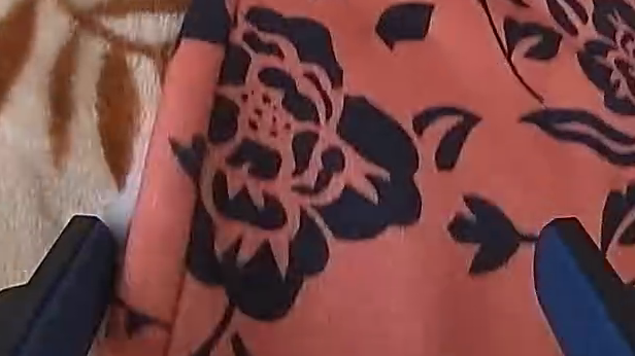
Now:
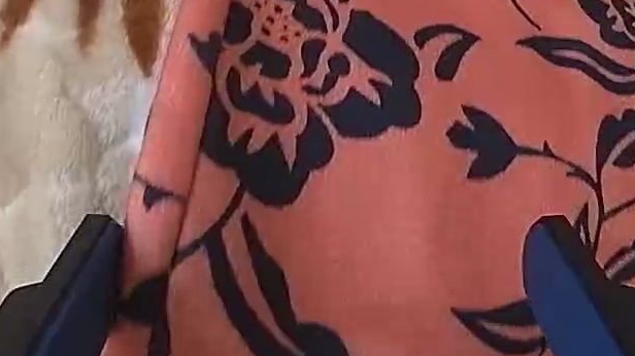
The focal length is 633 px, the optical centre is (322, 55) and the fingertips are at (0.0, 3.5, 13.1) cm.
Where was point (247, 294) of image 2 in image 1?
out of view
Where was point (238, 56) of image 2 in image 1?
[224, 157]
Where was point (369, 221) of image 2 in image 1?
[366, 327]
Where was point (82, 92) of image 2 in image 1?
[58, 208]
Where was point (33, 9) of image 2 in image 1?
[1, 111]
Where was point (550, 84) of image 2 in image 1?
[554, 162]
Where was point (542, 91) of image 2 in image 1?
[545, 170]
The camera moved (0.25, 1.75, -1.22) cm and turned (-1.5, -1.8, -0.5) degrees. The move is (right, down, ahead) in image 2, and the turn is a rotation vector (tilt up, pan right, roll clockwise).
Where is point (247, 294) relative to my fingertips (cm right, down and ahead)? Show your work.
Same point in image 1: out of view, so can't triangulate
Estimated depth ≈ 11.7 cm
Right of the camera ≈ -1.5 cm
Down from the camera ≈ 4.7 cm
From the fingertips = (right, down, depth) - fingertips = (-1.5, 4.7, 11.7) - (0.0, 3.5, 13.1) = (-1.5, 1.2, -1.4) cm
Would the fingertips close on that exact spot? yes
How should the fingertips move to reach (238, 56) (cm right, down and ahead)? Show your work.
Same point in image 1: (224, 157)
Lens distortion: small
With the camera's turn undone = (224, 157) rotated by (1.5, 1.8, 0.5) degrees = (244, 139)
Shift in y = 139 - 56 = 83 px
Pixels from centre = 139 - 55 = 84 px
Depth = (focal length × move down - pixels from centre × move ahead) / shift = (633 × 1.75 - 84 × (-1.22)) / 83 = (1107.75 - (-102.48)) / 83 = 1210.23 / 83 = 14.6 cm
Right of the camera = (x - centre x) × depth / focal length = (238 - 322) × 14.6 / 633 = -1.9 cm
Down from the camera = (y - centre y) × depth / focal length = (56 - 55) × 14.6 / 633 = 0.0 cm
From the fingertips = (right, down, depth) - fingertips = (-1.9, 0.0, 14.6) - (0.0, 3.5, 13.1) = (-1.9, -3.5, 1.5) cm
Would the fingertips close on that exact spot? no
